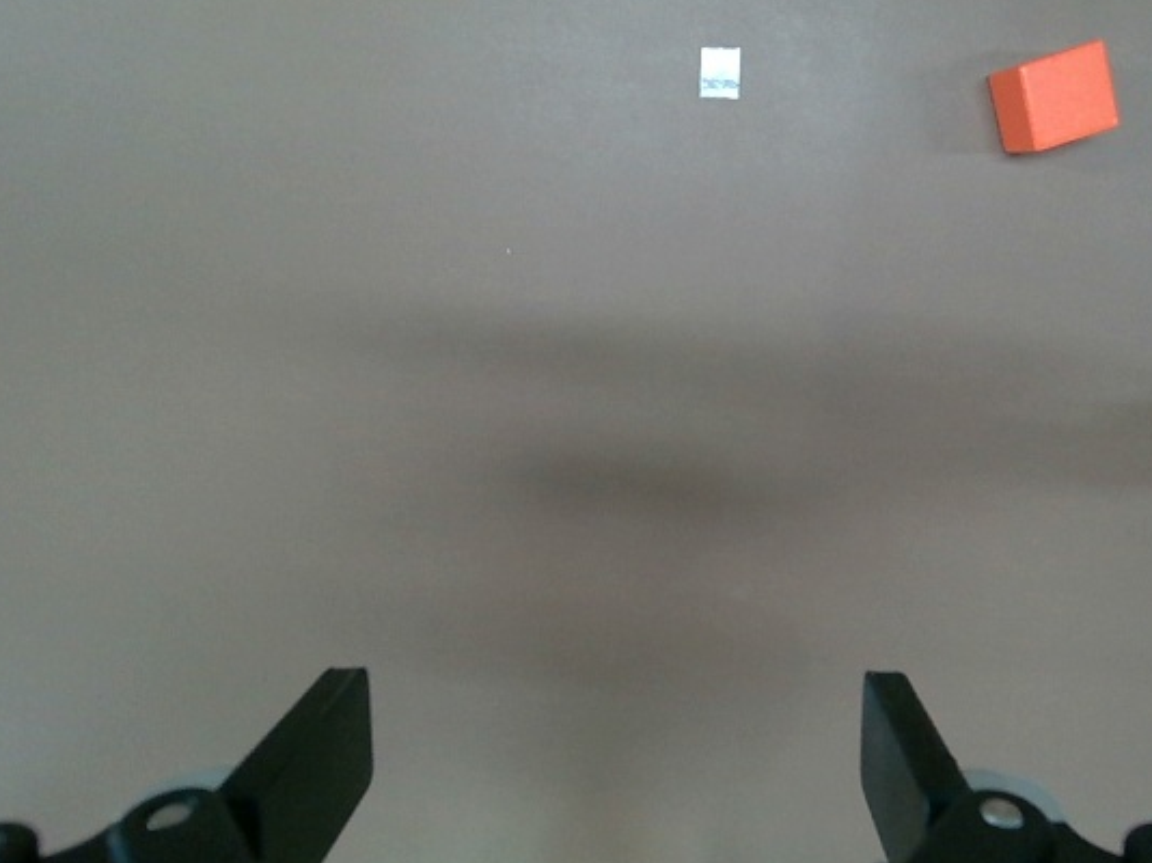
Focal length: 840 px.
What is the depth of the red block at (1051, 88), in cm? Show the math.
True size ≈ 5.0 cm
Endpoints: (1042, 57), (1068, 141)
Size in the image = √((1068 − 1042)² + (141 − 57)²) = 88 px
Distance from the camera = focal length × true size ÷ size in the image = 840 × 5.0 ÷ 88 = 47.7 cm
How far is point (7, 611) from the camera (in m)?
0.595
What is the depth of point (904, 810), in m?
0.124
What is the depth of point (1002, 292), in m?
0.542
